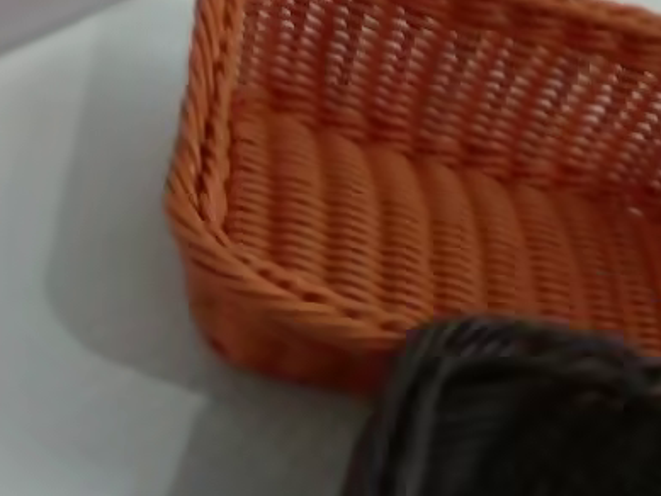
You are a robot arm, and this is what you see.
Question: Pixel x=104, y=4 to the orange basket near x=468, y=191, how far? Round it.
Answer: 7 inches

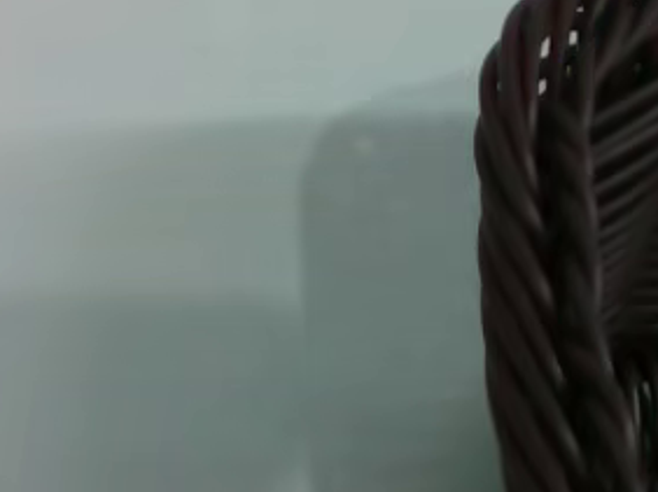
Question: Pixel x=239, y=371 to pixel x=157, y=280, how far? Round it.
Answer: 1 inch

